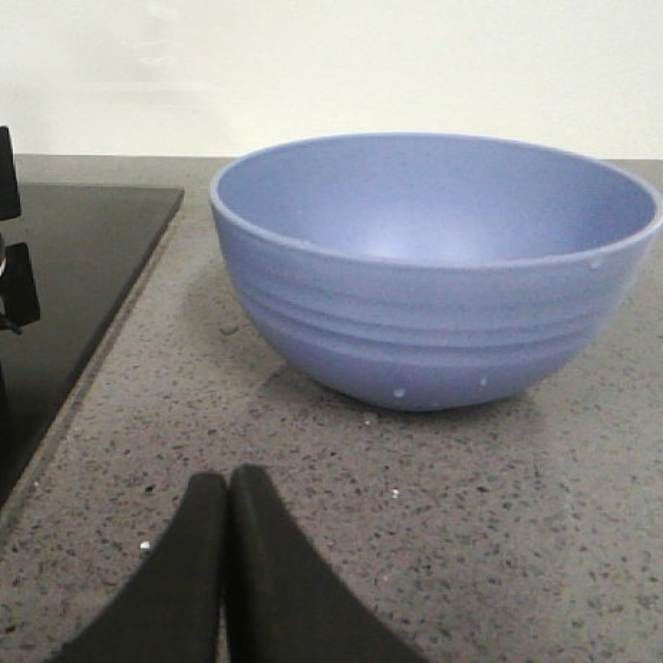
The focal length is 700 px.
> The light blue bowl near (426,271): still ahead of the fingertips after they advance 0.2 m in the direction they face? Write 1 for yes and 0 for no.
0
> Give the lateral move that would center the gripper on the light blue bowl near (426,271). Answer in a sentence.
The lateral shift required before the jaws line up with the light blue bowl near (426,271) is 0.050 m to the right.
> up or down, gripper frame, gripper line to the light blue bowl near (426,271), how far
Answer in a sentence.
For the arm to point straight at the light blue bowl near (426,271), its up/down shift in the gripper's own frame is 0.021 m up.
